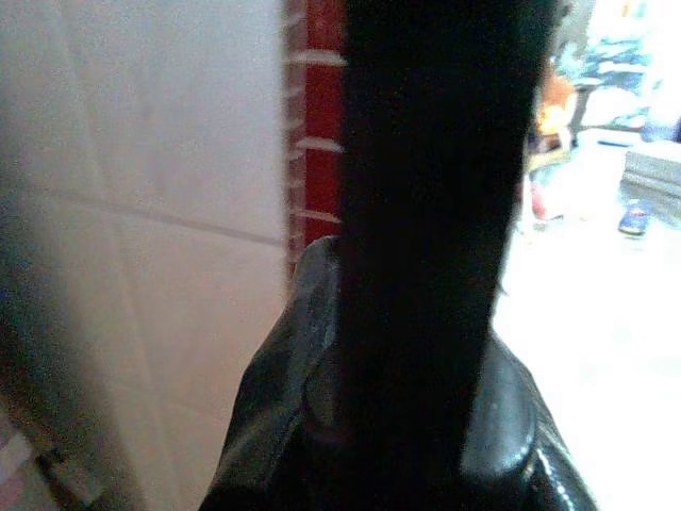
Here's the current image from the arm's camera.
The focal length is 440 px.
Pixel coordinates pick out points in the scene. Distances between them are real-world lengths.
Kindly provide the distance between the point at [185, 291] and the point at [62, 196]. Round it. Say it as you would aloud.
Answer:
fifteen centimetres
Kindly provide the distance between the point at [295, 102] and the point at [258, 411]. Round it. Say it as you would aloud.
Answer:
twenty-five centimetres
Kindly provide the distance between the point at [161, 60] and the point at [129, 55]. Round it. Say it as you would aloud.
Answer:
three centimetres
